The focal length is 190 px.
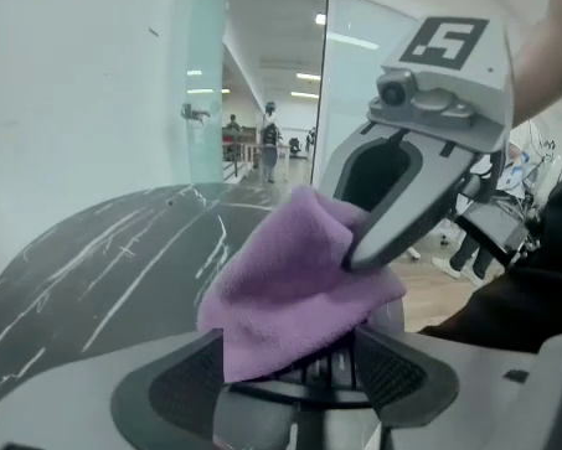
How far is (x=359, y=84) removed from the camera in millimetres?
1413

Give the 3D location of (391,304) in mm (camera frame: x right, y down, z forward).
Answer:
(130, 93, 188)

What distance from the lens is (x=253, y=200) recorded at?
517mm

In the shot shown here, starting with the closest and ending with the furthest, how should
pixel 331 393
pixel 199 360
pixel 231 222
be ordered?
pixel 199 360 → pixel 331 393 → pixel 231 222

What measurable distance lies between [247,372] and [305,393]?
0.044 m

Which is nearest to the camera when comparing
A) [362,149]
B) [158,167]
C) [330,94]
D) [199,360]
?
[199,360]

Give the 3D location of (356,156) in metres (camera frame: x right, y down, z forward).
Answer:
(0.060, -0.055, 0.139)

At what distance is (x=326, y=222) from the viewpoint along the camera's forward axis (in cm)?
10.2

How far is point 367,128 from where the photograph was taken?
144 millimetres

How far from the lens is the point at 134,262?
241 mm

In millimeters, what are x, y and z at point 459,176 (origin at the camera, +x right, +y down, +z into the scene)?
(118, -35, 94)

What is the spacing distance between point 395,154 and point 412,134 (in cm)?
2.1

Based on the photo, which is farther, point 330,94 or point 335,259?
point 330,94

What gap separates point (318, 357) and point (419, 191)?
0.142 m

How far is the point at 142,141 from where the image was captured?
0.682m

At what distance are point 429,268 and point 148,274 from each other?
1.970m

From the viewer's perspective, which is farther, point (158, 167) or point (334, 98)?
point (334, 98)

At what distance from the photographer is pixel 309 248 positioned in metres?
0.104

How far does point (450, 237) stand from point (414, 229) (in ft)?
8.354

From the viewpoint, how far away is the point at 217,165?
4.903 feet

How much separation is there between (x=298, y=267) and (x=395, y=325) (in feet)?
0.471

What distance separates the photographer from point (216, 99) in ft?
4.734

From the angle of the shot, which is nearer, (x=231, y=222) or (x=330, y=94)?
(x=231, y=222)
